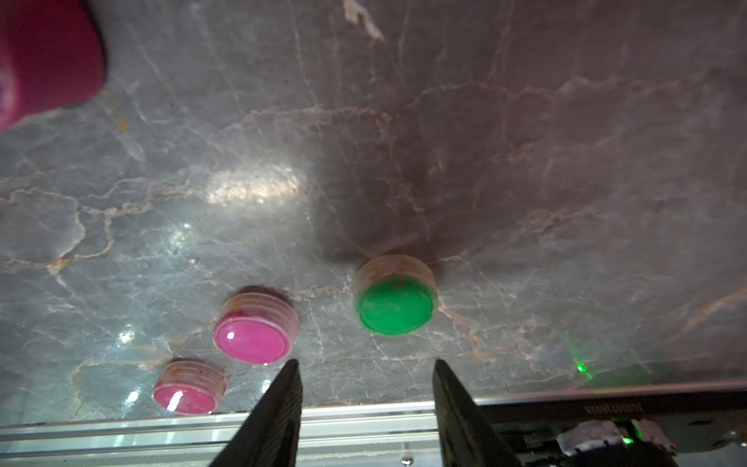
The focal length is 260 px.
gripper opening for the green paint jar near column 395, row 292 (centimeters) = 3
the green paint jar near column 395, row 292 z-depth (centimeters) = 10
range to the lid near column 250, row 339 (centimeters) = 11
